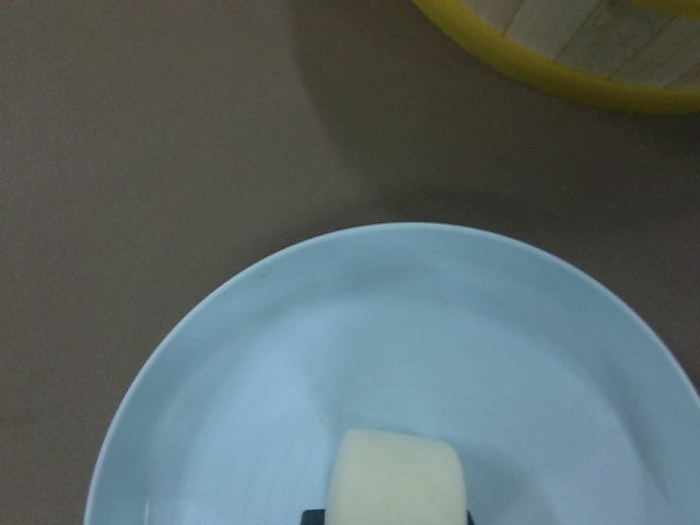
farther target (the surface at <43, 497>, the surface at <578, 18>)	the surface at <43, 497>
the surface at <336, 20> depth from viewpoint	18.1 cm
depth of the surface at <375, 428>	16.4 cm
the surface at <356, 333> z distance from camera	16.5 cm
